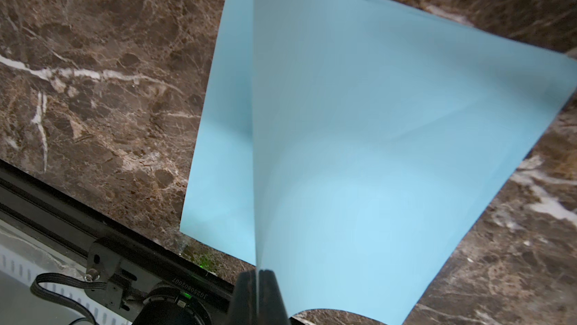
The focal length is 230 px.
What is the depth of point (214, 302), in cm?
20.2
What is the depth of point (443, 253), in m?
0.155
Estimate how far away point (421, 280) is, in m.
0.163
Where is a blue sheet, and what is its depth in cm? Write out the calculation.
Position in the image: (403, 106)
Edge pixels: (292, 314), (413, 9)
Span in pixels = √((413 - 292)² + (314 - 9)²) = 328 px
True span ≈ 21.5 cm
Distance = focal length × true span / span in pixels = 230 × 21.5 / 328 = 15.1 cm
